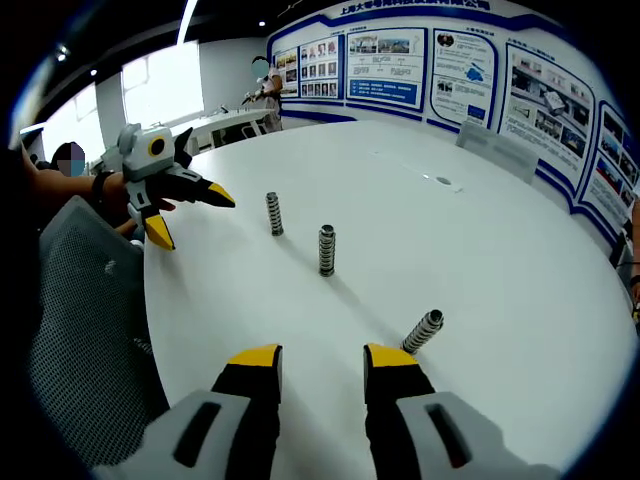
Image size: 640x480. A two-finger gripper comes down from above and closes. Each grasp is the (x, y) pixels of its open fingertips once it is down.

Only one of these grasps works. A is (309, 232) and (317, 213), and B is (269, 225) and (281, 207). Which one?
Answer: B

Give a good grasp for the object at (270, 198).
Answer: [[256, 210], [294, 222]]

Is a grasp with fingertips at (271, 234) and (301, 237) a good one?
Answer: No

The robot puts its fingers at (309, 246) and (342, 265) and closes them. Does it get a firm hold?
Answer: Yes

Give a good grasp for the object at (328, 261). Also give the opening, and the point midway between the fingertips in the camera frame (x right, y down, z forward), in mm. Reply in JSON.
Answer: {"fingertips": [[305, 252], [349, 254]], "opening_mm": 43, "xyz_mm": [3, 6, 206]}

